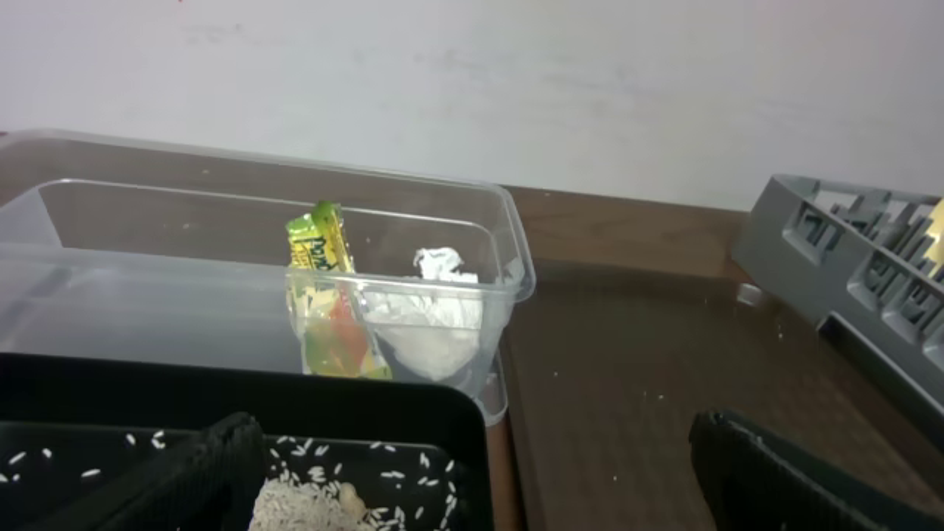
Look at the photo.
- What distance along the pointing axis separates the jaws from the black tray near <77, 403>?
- 0.118 m or so.
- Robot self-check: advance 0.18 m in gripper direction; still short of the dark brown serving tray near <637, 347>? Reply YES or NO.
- YES.
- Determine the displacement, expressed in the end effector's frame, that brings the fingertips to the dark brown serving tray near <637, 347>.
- In the end effector's own frame, reaching the dark brown serving tray near <637, 347> takes a move of 0.130 m to the right, 0.155 m down and 0.246 m forward.
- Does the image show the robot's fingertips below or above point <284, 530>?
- In the image, the robot's fingertips are above point <284, 530>.
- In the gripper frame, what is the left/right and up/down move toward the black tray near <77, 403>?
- The alignment correction needed for the black tray near <77, 403> in the tool frame is 0.206 m to the left and 0.100 m down.
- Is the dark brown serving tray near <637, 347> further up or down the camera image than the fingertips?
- The dark brown serving tray near <637, 347> is further up in the camera image.
